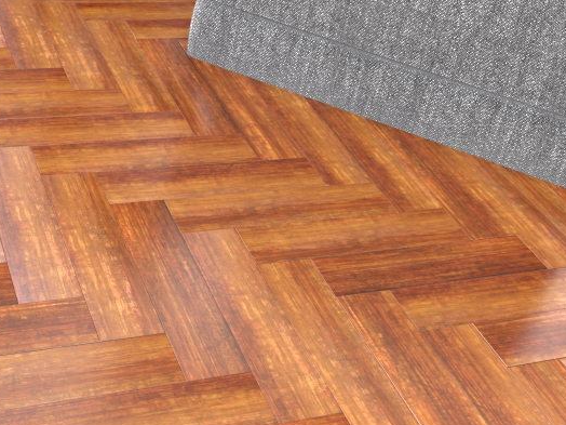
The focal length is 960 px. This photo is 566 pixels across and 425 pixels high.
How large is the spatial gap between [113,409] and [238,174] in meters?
0.86

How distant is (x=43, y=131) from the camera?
2422 mm

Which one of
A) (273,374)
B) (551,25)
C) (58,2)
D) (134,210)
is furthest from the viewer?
(58,2)

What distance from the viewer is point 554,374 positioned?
2.04 m

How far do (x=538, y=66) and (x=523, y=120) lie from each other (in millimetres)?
160

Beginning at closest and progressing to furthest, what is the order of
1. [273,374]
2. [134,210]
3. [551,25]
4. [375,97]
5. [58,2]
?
[273,374], [134,210], [551,25], [375,97], [58,2]

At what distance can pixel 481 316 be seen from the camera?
215cm

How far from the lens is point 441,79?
2678 millimetres

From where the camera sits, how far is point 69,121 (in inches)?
97.8

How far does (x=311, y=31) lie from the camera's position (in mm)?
2738

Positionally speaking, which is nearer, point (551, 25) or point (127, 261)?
point (127, 261)

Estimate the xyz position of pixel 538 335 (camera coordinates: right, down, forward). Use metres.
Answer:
(0.55, 0.27, 2.14)

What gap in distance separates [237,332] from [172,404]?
0.81 feet

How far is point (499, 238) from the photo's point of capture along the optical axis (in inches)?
95.3

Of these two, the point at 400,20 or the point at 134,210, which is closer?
the point at 134,210

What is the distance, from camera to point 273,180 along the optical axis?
2441mm

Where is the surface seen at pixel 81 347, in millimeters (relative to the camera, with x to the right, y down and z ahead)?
(-388, 260, 1830)

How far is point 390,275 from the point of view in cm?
221

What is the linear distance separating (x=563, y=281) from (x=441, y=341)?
0.43m

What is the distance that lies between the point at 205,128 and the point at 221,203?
0.35 meters

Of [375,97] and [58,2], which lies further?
[58,2]

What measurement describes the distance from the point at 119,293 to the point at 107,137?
611 mm

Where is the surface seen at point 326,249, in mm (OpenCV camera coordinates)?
(100, 85, 2242)
